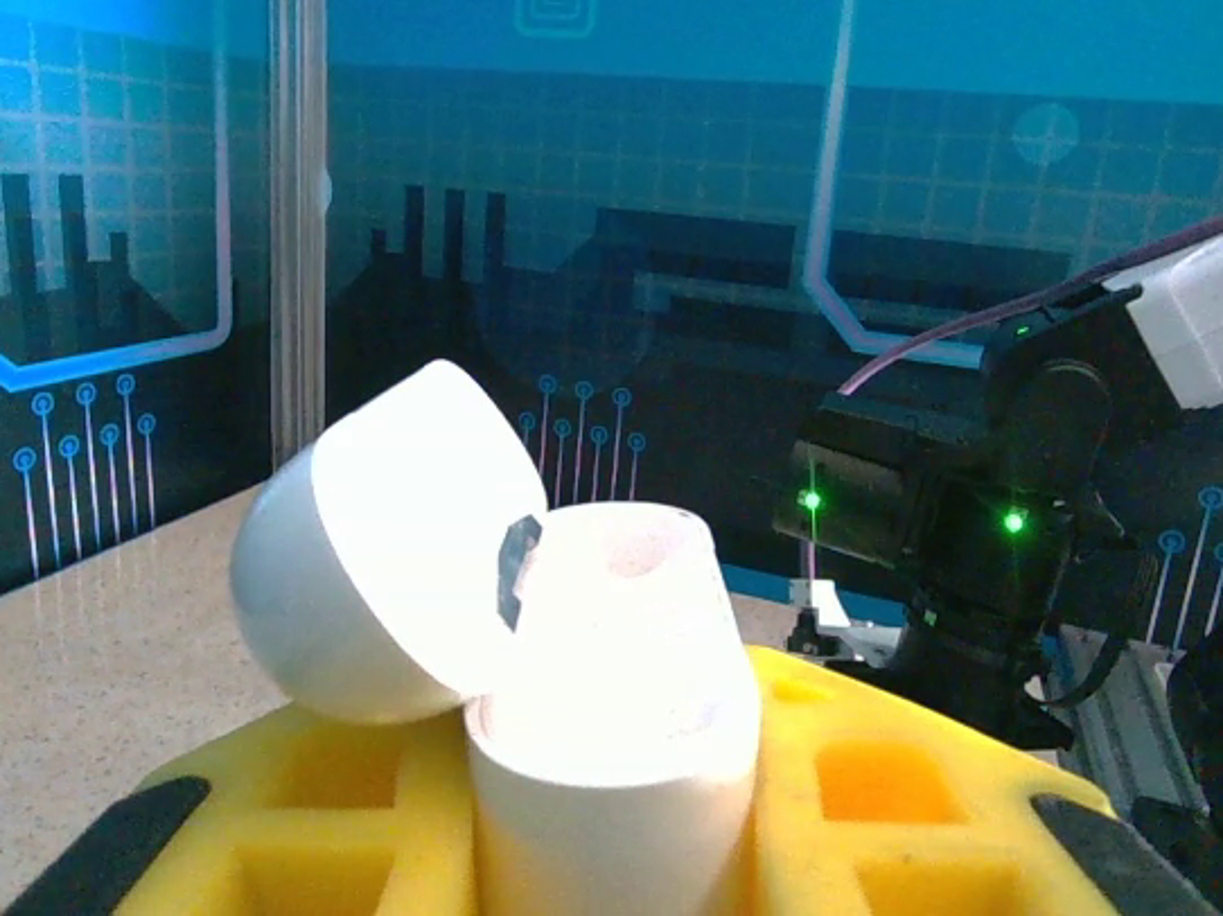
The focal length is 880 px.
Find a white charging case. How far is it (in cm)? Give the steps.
Pixel: (610, 677)
Opposite edges: (330, 430), (743, 877)
Size in pixels = sqrt((743 - 330)^2 + (877 - 430)^2) = 609 px
Actual size: about 4.5 cm
Depth = focal length * actual size / size in pixels = 880 * 4.5 / 609 = 6.5 cm
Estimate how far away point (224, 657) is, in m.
0.572
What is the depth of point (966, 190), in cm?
66.4
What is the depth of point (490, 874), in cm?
6.2
